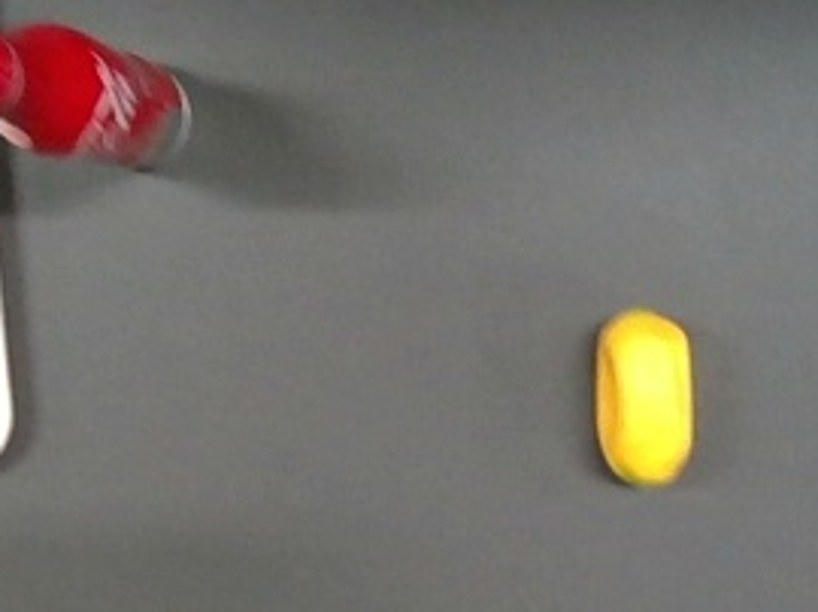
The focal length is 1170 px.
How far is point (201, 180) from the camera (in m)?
0.57
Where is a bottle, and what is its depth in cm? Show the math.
Position in the image: (46, 83)
Edge pixels: (32, 151), (73, 30)
Apparent span = sqrt((73 - 32)^2 + (151 - 30)^2) = 128 px
True span: about 5.0 cm
Depth = focal length * true span / apparent span = 1170 * 5.0 / 128 = 45.7 cm
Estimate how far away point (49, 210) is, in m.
0.58
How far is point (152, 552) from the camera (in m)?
0.61
